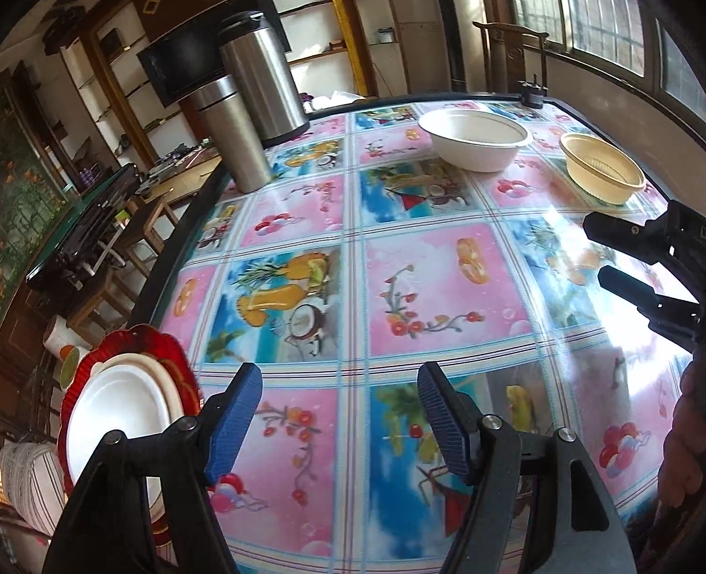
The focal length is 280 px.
- How far away does point <545, 239> sit from the point where this was shot? Use cm.
- About 22.6 centimeters
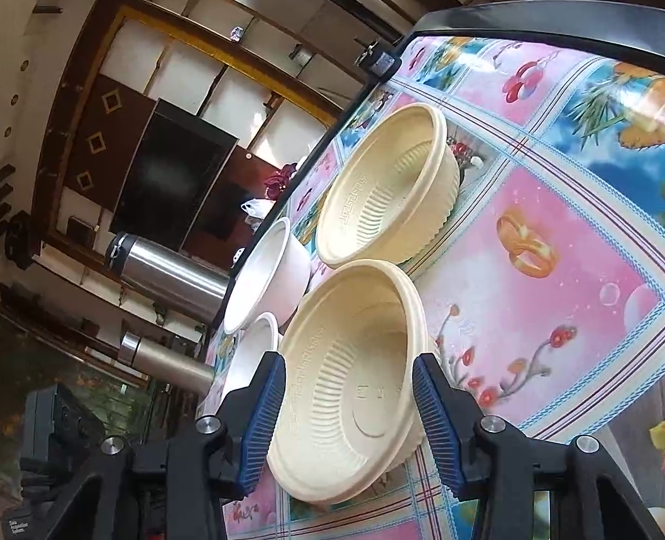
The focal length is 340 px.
- How far away does point <219, 31> sit from the point where this was shot? Use cm.
- About 172.8 centimeters
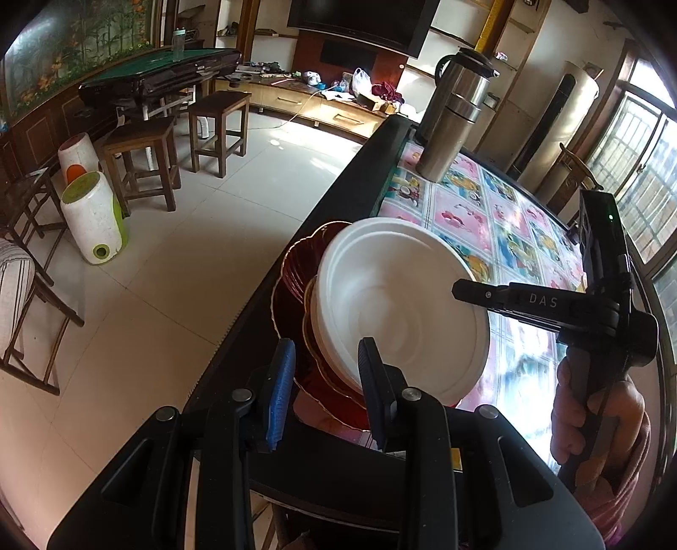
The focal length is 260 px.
- How far away does point <262, 306> sit from the point where this was shot? Use cm.
- About 24.2 centimeters
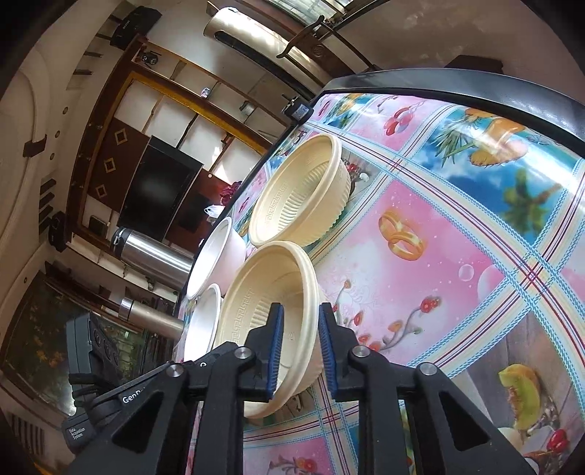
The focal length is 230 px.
- How far away does point <455, 256> sit from the point where this was shot? Use cm.
- About 10.5 centimeters
